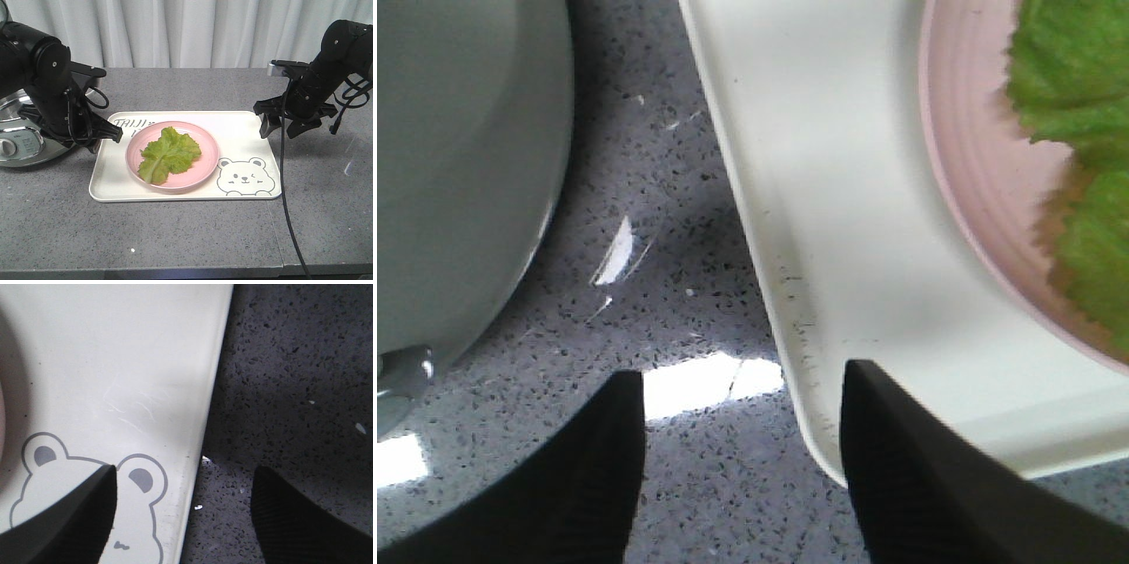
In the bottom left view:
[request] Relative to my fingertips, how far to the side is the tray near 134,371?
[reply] left by 31 mm
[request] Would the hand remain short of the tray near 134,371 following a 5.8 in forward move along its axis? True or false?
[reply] false
